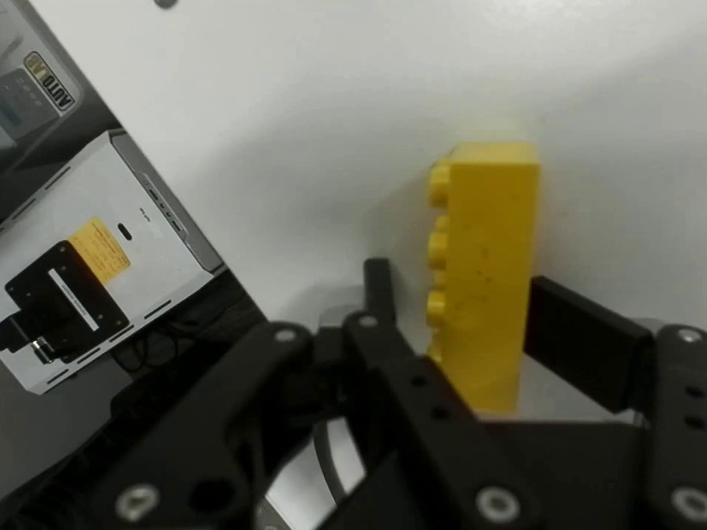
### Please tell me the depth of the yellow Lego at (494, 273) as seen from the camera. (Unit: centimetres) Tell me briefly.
The depth of the yellow Lego at (494, 273) is 13.6 centimetres.

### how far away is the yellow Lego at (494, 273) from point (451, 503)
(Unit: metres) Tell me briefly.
Taking depth into account, point (451, 503) and the yellow Lego at (494, 273) are 0.077 metres apart.

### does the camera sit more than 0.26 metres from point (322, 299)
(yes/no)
no

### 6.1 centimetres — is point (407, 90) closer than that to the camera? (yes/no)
no

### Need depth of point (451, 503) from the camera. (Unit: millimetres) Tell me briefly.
In this image, the depth of point (451, 503) is roughly 68 millimetres.

